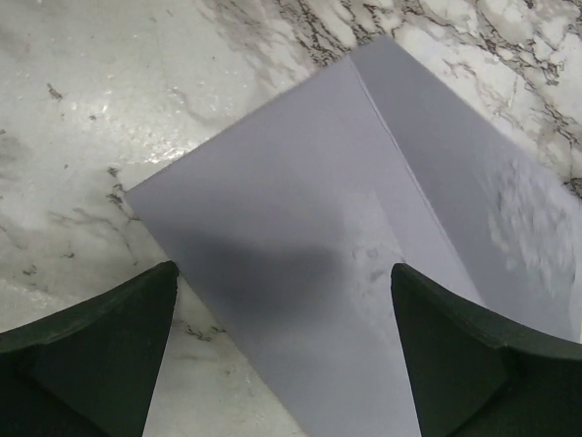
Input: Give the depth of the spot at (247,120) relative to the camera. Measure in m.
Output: 0.159 metres.
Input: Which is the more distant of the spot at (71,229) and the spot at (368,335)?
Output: The spot at (368,335).
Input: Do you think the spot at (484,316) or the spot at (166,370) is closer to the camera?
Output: The spot at (484,316).
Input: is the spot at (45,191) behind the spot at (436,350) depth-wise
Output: Yep.
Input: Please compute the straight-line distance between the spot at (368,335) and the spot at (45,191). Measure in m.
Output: 0.147 metres.
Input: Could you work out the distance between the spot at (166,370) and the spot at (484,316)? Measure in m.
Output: 0.124 metres.
